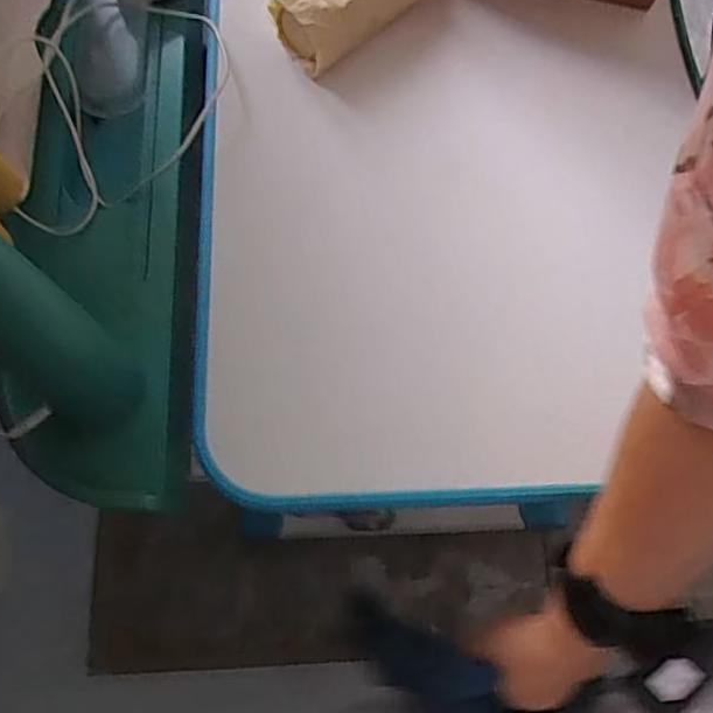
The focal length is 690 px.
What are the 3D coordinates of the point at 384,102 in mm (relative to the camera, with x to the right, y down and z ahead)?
(24, -215, 576)

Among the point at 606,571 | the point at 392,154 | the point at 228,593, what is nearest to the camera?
the point at 606,571

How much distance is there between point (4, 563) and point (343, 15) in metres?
0.611

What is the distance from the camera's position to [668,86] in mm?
657

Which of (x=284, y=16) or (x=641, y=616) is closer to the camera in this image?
(x=641, y=616)

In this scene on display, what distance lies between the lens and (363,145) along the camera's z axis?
0.585m

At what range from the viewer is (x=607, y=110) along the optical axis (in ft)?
2.167

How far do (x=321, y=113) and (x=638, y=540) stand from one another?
39.9 centimetres

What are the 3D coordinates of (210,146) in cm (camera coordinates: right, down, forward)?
(-11.4, -16.4, 53.8)

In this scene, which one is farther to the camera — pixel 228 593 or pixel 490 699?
pixel 228 593

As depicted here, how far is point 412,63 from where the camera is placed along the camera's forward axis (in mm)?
576

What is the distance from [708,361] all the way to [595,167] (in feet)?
1.474

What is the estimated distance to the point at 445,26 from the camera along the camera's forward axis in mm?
581

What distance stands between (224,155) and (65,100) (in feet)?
0.456

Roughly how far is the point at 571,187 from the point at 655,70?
0.433 ft

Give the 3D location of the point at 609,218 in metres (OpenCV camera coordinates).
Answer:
(0.268, -0.146, 0.713)

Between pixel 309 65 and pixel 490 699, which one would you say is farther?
pixel 309 65

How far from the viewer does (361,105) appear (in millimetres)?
570

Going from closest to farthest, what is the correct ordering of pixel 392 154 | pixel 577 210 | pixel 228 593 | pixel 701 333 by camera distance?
pixel 701 333 < pixel 392 154 < pixel 577 210 < pixel 228 593

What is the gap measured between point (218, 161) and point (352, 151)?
114mm

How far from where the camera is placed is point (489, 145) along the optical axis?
2.096ft

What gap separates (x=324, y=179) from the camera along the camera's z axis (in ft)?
1.946

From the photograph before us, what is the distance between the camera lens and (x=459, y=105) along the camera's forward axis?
2.019ft
